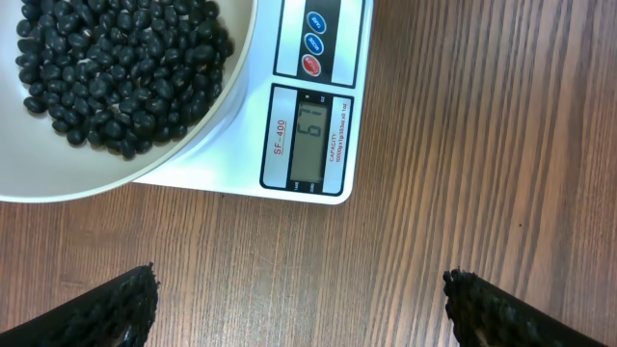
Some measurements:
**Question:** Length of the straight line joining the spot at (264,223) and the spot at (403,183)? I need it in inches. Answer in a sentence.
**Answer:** The distance from the spot at (264,223) to the spot at (403,183) is 4.1 inches.

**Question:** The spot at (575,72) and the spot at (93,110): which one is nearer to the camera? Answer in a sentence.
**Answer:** Of the spot at (575,72) and the spot at (93,110), the shallower in depth is the spot at (93,110).

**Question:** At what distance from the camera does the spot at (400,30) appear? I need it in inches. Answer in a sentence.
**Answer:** By my estimate, the spot at (400,30) is 8.9 inches from the camera.

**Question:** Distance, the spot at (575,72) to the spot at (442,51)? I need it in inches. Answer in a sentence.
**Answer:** Between the spot at (575,72) and the spot at (442,51), the distance is 4.0 inches.

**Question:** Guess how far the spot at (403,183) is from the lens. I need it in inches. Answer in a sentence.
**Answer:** The camera's distance to the spot at (403,183) comes out to 8.9 inches.

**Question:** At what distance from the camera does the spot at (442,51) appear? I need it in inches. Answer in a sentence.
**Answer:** The spot at (442,51) is at a depth of 8.9 inches.

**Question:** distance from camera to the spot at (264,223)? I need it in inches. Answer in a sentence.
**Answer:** From where the picture was taken, the spot at (264,223) is about 8.7 inches away.

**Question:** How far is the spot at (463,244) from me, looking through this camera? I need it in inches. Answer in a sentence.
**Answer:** From the viewpoint of this photo, the spot at (463,244) is 9.0 inches away.

